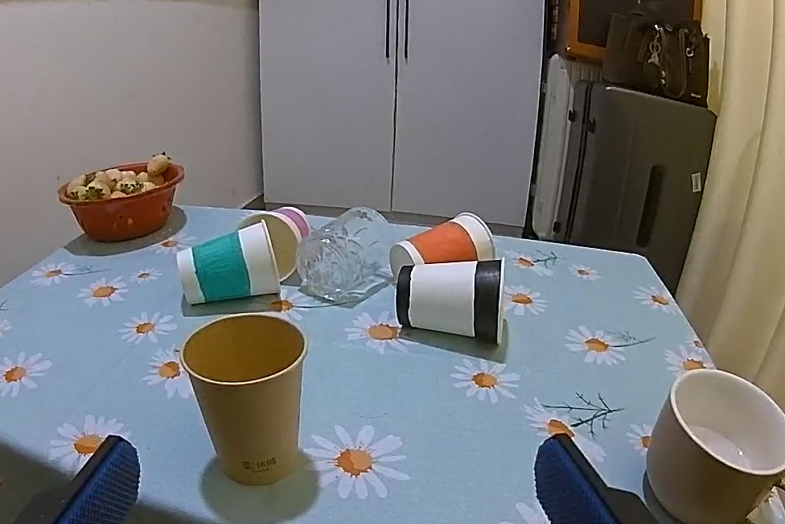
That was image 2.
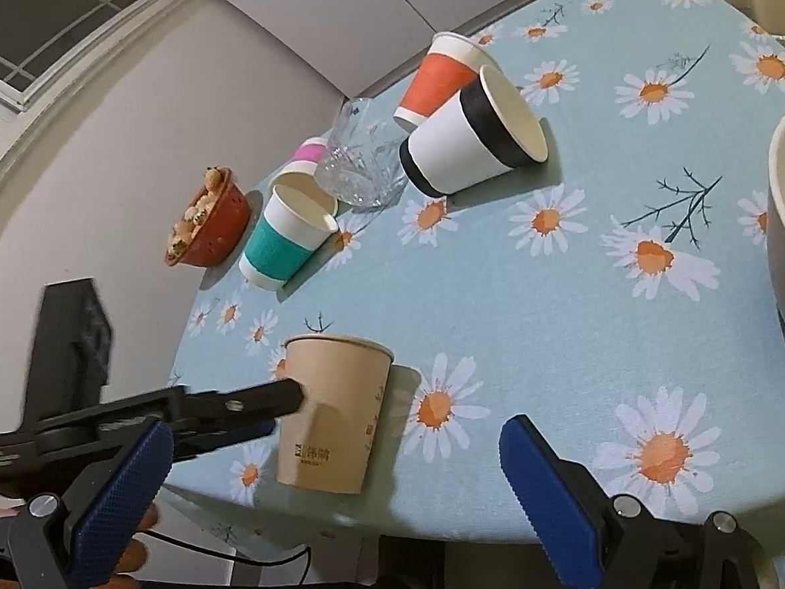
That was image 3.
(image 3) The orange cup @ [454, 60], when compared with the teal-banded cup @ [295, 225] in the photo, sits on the right.
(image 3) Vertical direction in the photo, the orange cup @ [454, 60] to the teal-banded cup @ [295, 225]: down.
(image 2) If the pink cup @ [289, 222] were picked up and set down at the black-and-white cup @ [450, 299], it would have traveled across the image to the right.
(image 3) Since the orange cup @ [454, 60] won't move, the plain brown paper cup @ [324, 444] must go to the right in the image to meet it.
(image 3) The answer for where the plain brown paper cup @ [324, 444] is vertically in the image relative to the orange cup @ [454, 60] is down.
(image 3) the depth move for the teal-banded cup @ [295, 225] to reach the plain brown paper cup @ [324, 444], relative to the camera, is closer
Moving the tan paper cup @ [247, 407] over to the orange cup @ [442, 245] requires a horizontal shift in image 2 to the right.
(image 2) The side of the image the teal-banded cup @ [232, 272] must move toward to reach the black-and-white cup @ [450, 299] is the right.
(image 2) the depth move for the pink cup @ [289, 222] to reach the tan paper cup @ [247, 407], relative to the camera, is closer
